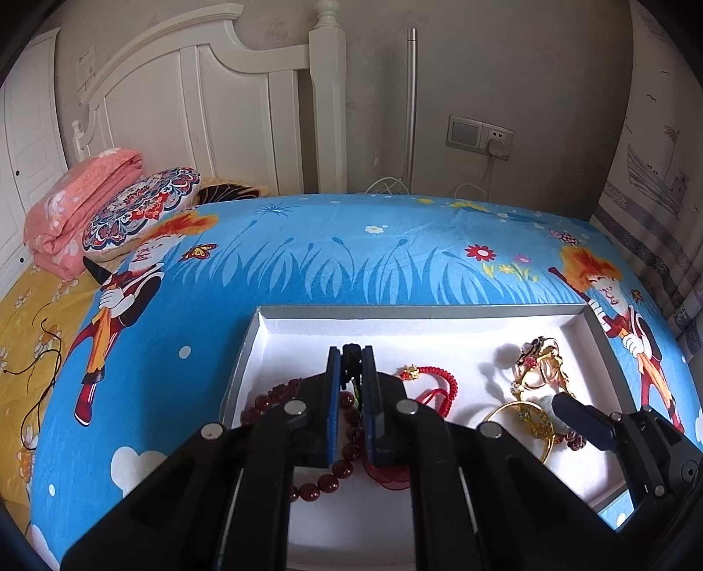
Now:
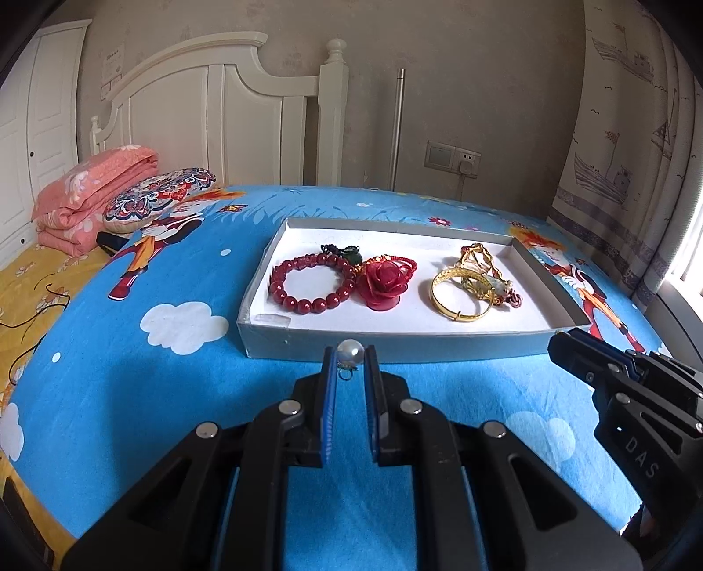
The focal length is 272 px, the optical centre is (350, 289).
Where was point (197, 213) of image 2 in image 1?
[158, 263]
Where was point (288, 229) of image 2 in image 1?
[263, 321]
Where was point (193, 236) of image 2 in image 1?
[150, 311]
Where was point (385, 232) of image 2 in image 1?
[412, 318]
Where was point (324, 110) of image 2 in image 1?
[319, 85]
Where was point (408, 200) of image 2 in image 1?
[435, 212]
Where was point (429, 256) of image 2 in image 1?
[474, 353]
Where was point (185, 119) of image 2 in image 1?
[163, 112]
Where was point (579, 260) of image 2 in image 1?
[635, 292]
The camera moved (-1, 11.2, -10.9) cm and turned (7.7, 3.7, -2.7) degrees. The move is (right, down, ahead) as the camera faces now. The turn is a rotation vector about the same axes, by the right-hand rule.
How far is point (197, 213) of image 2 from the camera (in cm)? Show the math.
Same point in image 1: (158, 263)
Lens distortion: too large to triangulate
Estimated depth: about 36.5 cm
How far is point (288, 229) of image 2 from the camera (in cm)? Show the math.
Same point in image 1: (263, 321)
Lens distortion: small
With the camera's turn undone = (263, 321) rotated by (-7.7, -3.7, 2.7) degrees = (238, 355)
Shift in y = 355 - 229 = 126 px
Pixels from centre = 355 - 289 = 66 px
Depth = (focal length * move down - pixels from centre * move ahead) / shift = (272 * 11.2 - 66 * (-10.9)) / 126 = (3046.4 - (-719.4)) / 126 = 3765.8 / 126 = 29.9 cm
